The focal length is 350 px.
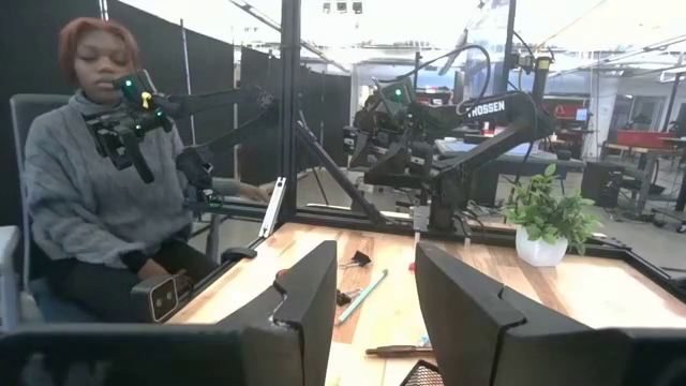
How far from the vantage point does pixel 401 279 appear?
0.58 metres

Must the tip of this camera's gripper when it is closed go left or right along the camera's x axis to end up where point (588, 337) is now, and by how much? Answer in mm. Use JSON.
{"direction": "right", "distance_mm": 19}

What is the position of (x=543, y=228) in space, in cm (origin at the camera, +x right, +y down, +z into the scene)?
(34.8, 5.9, 60.2)

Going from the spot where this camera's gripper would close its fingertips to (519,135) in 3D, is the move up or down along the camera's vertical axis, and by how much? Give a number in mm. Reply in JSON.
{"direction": "up", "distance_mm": 145}

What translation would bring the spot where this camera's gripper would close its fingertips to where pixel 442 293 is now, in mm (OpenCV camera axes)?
(13, 5, -26)

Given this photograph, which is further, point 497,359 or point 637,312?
point 637,312

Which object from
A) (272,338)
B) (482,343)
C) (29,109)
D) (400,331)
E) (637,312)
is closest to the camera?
(272,338)

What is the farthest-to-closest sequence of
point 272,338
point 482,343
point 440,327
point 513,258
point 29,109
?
point 29,109 → point 513,258 → point 440,327 → point 482,343 → point 272,338

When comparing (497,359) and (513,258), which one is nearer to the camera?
(497,359)

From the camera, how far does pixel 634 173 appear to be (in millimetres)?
3716

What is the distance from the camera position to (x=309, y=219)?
0.83 meters

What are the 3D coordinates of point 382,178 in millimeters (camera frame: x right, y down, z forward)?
(71, -31, 655)

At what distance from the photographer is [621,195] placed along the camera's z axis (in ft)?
12.41

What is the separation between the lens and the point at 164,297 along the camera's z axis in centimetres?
42.6

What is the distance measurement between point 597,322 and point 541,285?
0.10m

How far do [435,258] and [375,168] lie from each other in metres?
0.54

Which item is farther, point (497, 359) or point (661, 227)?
point (661, 227)

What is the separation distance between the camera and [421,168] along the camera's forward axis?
0.65 meters

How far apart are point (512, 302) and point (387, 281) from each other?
52.1 centimetres

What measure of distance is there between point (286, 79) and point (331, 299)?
73.9cm

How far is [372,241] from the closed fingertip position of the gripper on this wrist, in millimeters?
640

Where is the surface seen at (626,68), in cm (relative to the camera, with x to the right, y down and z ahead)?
(282.5, -126.9, 344.4)

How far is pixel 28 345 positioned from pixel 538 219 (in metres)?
0.69

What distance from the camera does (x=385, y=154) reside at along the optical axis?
0.63m

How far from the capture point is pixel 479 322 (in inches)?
2.61

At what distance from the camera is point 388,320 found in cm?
46.3

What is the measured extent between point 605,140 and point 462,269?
4499 millimetres
